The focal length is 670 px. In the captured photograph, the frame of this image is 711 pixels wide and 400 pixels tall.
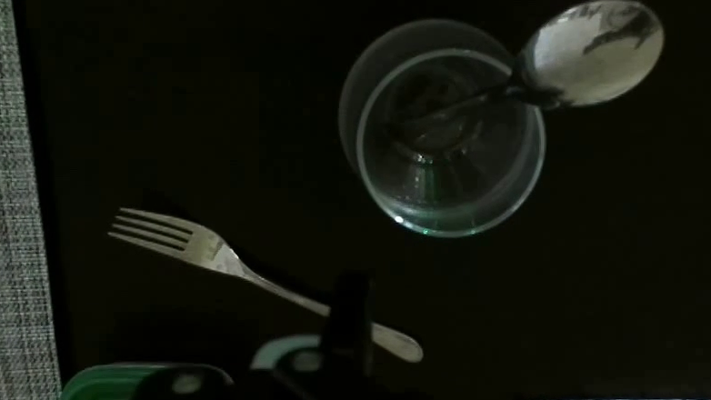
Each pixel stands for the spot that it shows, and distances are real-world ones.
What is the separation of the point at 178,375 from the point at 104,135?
0.271m

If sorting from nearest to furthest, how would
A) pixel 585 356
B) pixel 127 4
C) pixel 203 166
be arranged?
pixel 127 4 → pixel 203 166 → pixel 585 356

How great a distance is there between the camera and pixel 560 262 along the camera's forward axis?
36.8cm

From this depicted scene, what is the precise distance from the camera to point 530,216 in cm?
36.2

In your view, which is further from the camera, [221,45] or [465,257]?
[465,257]

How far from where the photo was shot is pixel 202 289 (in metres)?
0.378

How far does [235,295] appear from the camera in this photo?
37.9 centimetres

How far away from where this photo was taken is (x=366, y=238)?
0.368 metres

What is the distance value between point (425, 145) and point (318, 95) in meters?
0.060

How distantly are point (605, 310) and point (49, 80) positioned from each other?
1.052 feet

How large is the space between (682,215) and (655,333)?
0.074 meters

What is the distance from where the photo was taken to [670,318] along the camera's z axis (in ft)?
1.232

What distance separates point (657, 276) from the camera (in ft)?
1.211

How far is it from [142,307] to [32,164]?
0.093 m

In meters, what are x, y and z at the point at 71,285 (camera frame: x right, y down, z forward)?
(-0.153, 0.047, 0.379)

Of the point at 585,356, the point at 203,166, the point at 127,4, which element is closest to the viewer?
the point at 127,4

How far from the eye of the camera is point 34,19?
34.1 centimetres

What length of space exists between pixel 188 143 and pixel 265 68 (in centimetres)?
5.6

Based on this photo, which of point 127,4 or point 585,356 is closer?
point 127,4

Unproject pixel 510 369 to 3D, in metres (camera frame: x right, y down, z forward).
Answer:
(0.092, 0.101, 0.387)

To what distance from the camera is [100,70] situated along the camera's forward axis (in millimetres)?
346

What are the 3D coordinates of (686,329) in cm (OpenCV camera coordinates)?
(19.7, 7.7, 37.7)

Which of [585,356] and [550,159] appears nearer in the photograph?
[550,159]
